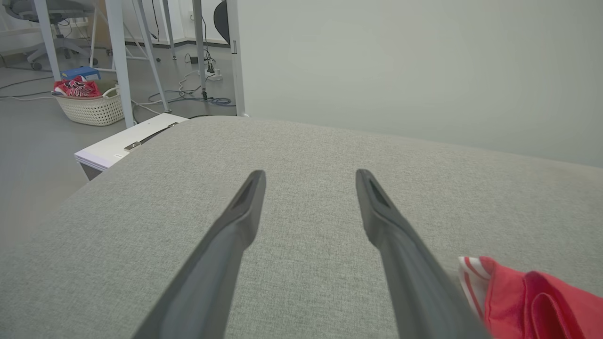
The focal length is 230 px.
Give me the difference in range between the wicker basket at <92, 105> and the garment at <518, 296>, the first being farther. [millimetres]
Estimated 905 millimetres.
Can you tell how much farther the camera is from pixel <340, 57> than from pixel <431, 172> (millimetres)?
About 255 millimetres.
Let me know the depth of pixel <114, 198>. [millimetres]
Somewhere near 263 millimetres.
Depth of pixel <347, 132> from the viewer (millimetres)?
I'd say 432 millimetres.
